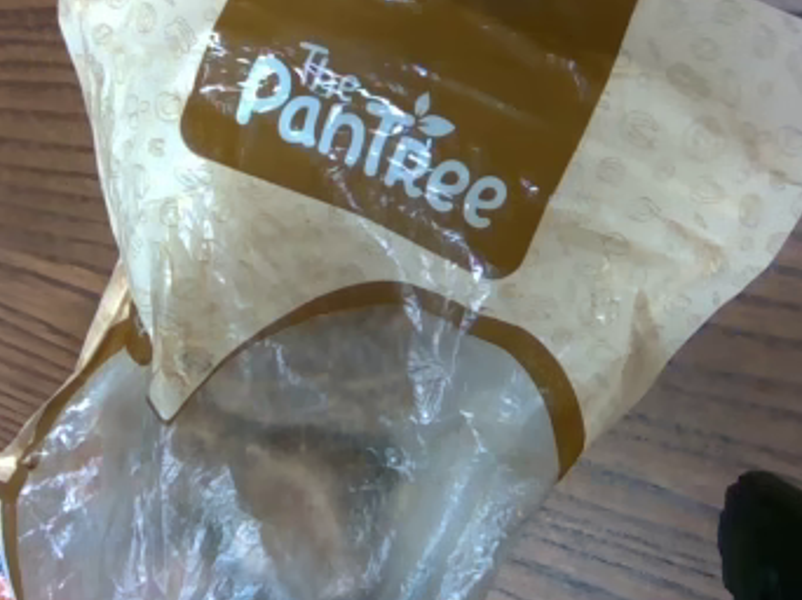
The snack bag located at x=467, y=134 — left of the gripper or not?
no
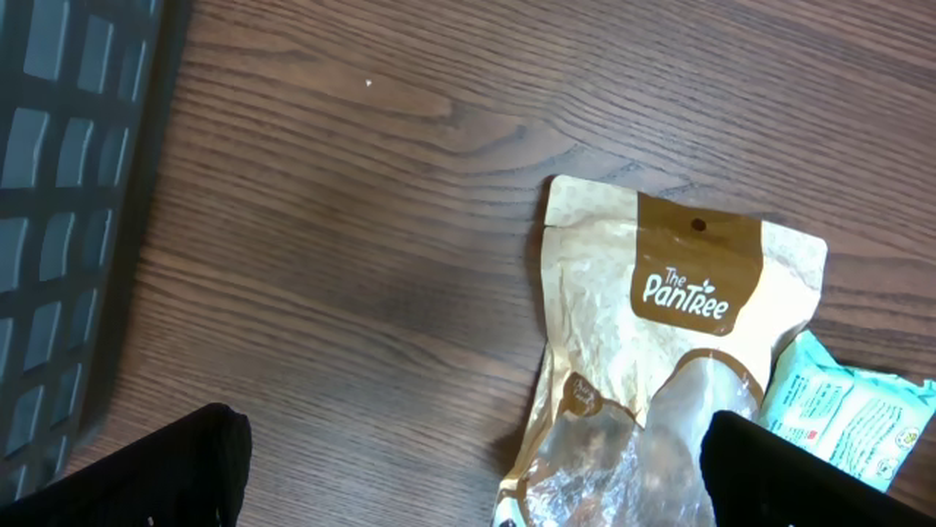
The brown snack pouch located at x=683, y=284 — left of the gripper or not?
no
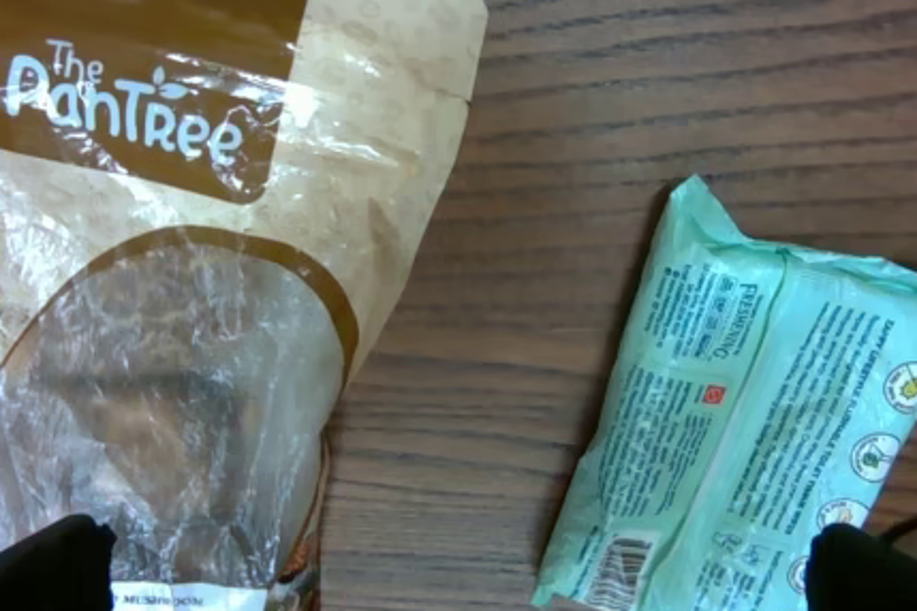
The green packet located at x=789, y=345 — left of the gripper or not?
no
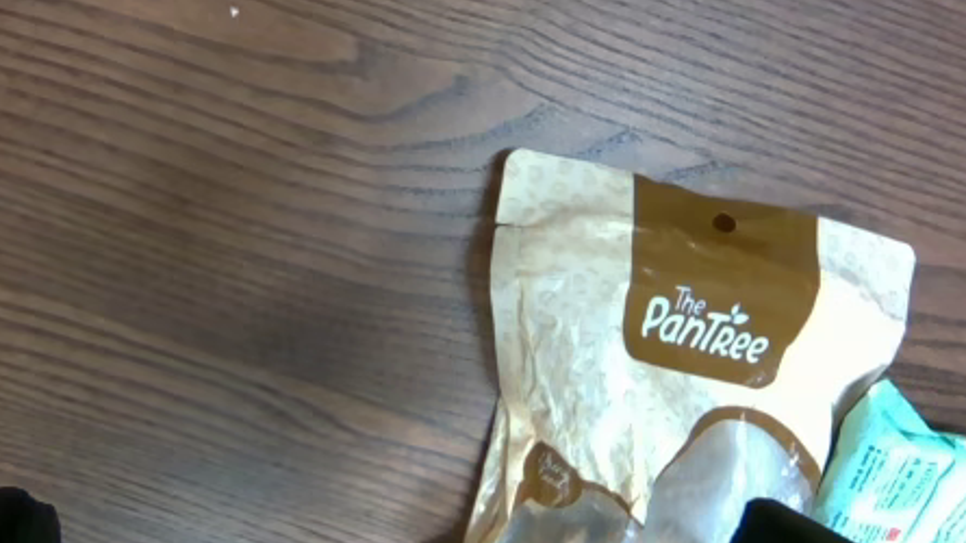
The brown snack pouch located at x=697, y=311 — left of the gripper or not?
no
